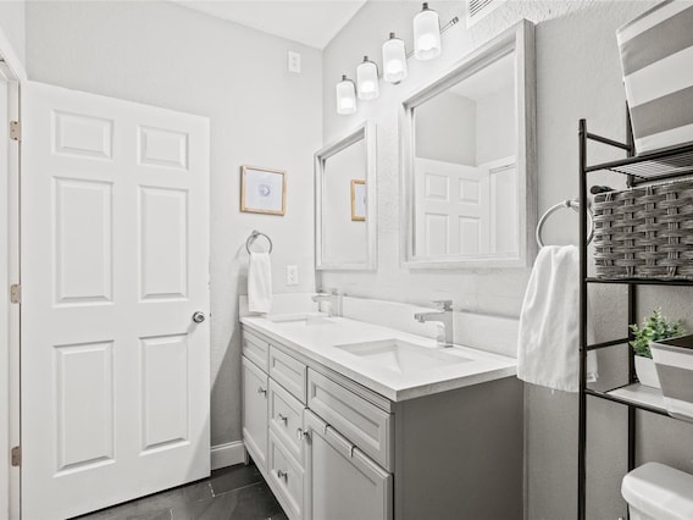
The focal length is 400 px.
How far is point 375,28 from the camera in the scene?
2.05m

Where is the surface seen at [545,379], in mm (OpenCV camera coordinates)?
(520, 310, 1041)

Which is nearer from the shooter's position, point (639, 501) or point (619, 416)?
point (639, 501)

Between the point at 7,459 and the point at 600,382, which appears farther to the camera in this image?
the point at 7,459

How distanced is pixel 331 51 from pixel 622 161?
6.93ft

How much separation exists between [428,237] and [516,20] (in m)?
0.82

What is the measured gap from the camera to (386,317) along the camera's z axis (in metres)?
1.91

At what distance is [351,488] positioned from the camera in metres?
1.16

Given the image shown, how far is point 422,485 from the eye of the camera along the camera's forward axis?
41.0 inches

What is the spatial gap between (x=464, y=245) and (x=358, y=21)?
4.91ft

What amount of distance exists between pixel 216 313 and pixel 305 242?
2.29 feet

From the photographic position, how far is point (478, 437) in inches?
45.1

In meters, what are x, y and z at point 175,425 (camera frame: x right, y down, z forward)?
(-0.88, 0.84, 2.01)

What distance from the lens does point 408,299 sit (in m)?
1.80

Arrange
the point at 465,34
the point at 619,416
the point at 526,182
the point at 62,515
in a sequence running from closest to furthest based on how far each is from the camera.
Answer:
the point at 619,416 → the point at 526,182 → the point at 465,34 → the point at 62,515

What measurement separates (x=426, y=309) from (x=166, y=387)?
136 cm

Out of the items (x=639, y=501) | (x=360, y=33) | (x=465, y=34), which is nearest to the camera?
(x=639, y=501)

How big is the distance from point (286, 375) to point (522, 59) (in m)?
1.42

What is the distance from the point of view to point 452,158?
62.2 inches

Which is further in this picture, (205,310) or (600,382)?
(205,310)

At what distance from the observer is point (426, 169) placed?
5.58 feet

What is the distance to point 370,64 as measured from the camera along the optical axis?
193 cm

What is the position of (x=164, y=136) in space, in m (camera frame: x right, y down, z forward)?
(-0.93, -0.63, 2.00)
